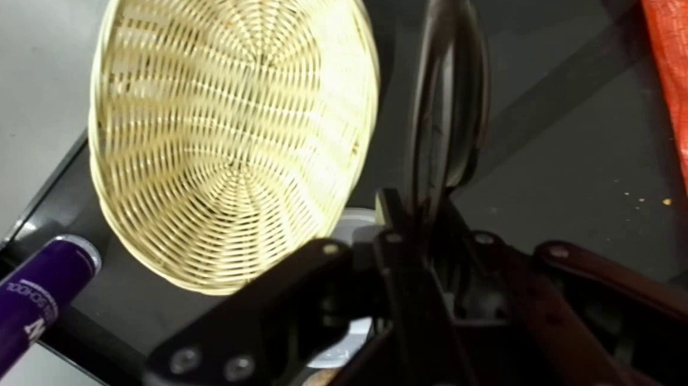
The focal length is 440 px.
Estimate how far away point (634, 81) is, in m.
0.28
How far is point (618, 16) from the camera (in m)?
0.26
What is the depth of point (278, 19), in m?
0.27
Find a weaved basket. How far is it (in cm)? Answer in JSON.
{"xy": [235, 106], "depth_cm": 29.9}
